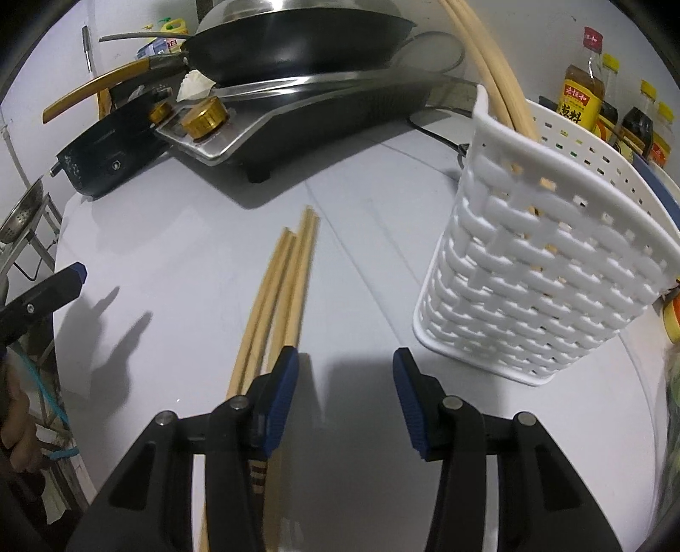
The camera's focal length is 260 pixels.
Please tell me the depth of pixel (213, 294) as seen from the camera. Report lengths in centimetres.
Roughly 16.2 centimetres.
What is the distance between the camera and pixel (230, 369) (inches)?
Estimated at 5.2 inches.
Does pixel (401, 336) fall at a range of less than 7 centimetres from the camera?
no
